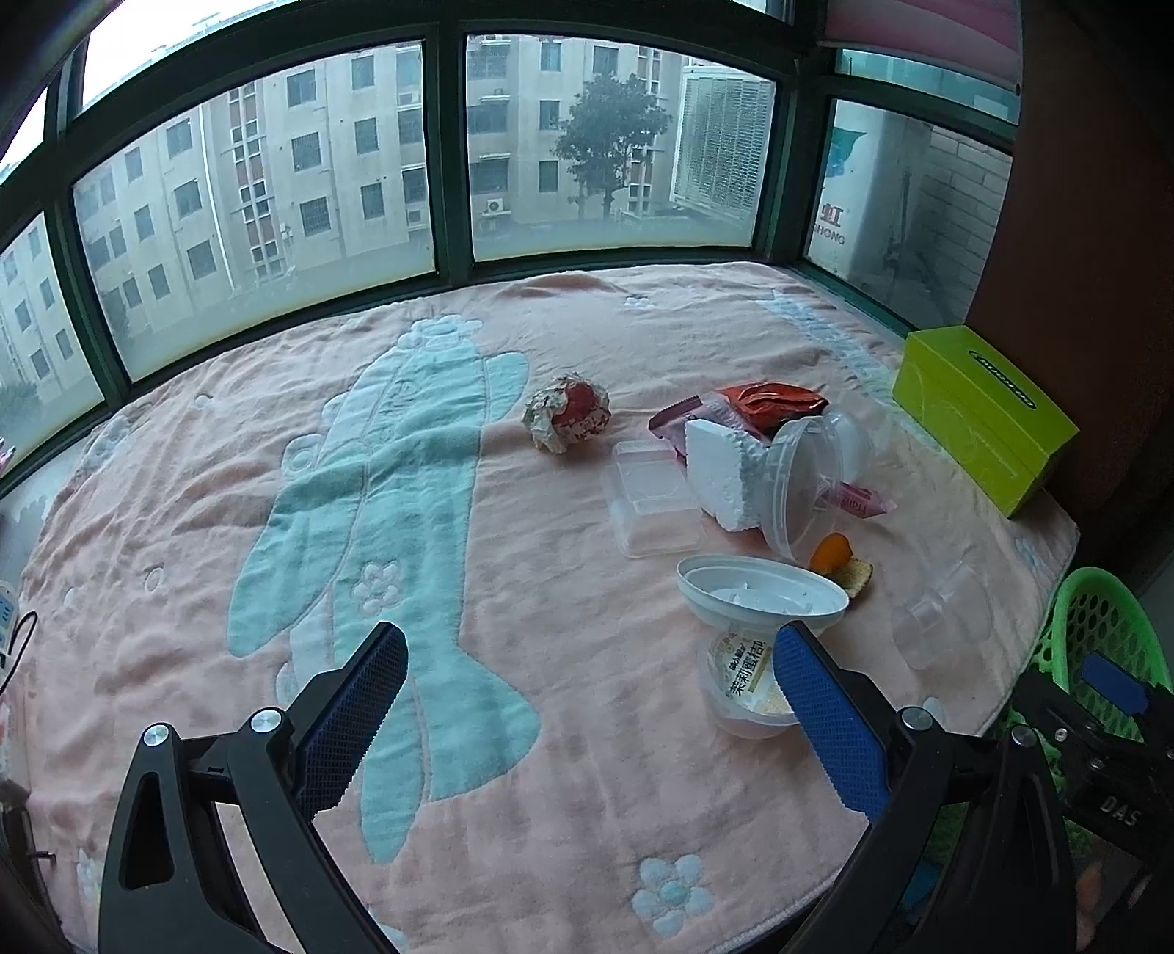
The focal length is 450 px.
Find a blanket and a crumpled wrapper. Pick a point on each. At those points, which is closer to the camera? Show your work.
Blanket: at (220, 514), depth ≈ 28.5 cm
Crumpled wrapper: at (569, 411), depth ≈ 31.8 cm
Depths: 28.5 < 31.8
Closer to the camera: blanket
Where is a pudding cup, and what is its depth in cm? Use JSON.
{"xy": [741, 675], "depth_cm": 19.4}
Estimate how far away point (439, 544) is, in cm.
27.9
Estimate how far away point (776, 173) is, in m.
0.635
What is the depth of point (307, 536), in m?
0.278
